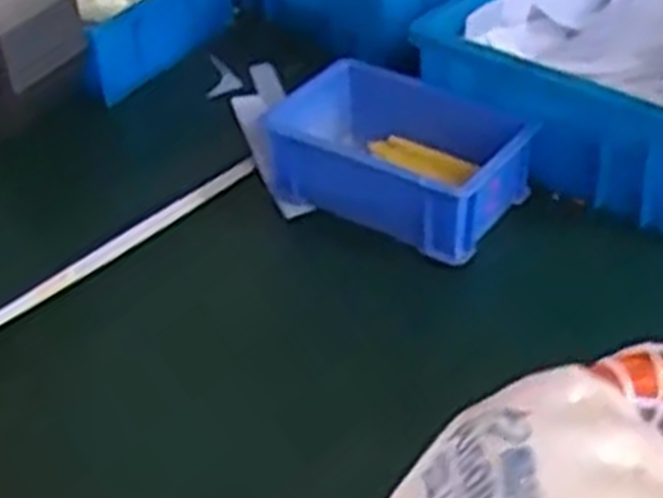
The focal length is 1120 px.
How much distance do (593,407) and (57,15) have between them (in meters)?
0.512

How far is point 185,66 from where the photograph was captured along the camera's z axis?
0.845 metres

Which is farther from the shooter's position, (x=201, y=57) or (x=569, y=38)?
(x=201, y=57)

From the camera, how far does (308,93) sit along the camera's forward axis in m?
0.714

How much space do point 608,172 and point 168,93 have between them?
1.145ft

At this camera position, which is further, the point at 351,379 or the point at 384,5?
the point at 384,5

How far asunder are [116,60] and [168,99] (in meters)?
0.060

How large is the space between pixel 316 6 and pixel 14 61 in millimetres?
242

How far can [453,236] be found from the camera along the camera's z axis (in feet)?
2.027

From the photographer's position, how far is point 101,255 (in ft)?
2.141

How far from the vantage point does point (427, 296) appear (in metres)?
0.673

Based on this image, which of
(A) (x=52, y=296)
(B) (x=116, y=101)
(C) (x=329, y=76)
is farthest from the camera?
(B) (x=116, y=101)

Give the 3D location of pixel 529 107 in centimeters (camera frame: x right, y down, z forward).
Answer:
(11.6, -8.3, 64.9)

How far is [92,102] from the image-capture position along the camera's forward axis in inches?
30.15

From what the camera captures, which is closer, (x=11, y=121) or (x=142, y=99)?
(x=11, y=121)

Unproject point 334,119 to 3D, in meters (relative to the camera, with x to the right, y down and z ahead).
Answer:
(0.002, -0.085, 0.730)

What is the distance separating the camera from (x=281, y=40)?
87.8cm

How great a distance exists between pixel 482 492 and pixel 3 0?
21.31 inches

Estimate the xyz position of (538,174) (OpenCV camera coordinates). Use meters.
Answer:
(0.126, -0.045, 0.673)

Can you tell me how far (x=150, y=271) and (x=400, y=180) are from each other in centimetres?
16.2

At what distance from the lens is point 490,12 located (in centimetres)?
73.1

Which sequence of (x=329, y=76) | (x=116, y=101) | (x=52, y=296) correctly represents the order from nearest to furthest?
(x=52, y=296)
(x=329, y=76)
(x=116, y=101)

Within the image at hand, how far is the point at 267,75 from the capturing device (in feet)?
2.657
